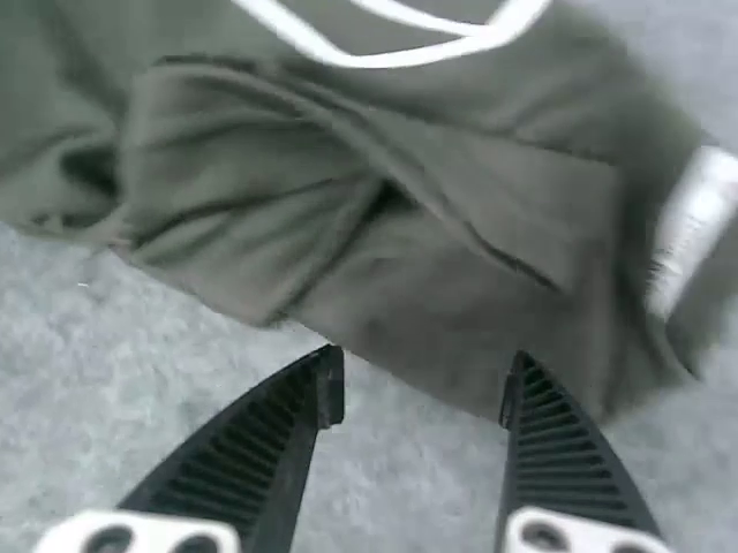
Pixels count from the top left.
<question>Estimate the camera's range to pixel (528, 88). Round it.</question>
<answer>15 cm, roughly.</answer>
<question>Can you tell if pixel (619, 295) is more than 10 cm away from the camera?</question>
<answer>yes</answer>
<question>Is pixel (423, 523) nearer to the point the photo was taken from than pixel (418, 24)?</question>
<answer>no</answer>
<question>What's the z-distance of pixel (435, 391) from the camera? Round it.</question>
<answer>Looks like 16 cm.</answer>
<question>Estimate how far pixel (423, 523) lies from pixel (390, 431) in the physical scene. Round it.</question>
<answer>approx 4 cm</answer>
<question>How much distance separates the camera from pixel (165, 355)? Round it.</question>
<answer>Estimated at 16 cm.</answer>
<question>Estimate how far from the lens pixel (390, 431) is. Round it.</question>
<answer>Its depth is about 17 cm.</answer>
